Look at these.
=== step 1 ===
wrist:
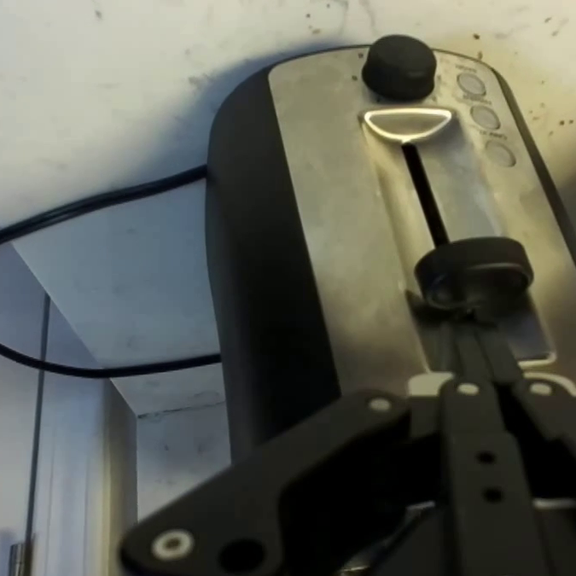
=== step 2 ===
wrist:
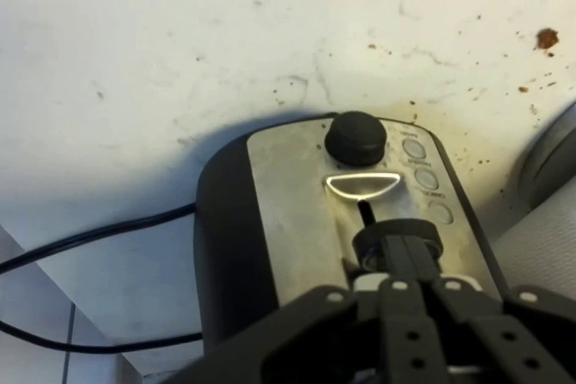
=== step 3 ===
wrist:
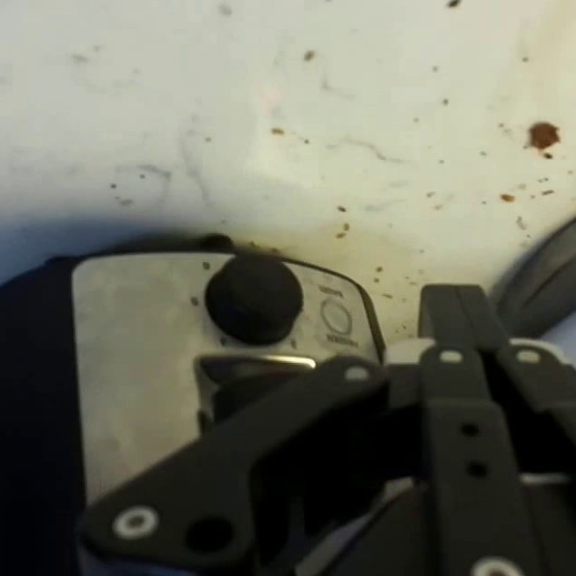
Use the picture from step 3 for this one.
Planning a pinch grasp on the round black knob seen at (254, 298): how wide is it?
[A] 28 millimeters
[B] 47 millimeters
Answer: [A] 28 millimeters
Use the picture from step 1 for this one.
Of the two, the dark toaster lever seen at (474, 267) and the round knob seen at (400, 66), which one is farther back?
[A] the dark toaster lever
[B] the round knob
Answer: [B] the round knob
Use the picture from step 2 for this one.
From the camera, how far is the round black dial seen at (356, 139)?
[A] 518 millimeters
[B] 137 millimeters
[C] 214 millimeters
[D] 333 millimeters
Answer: [C] 214 millimeters
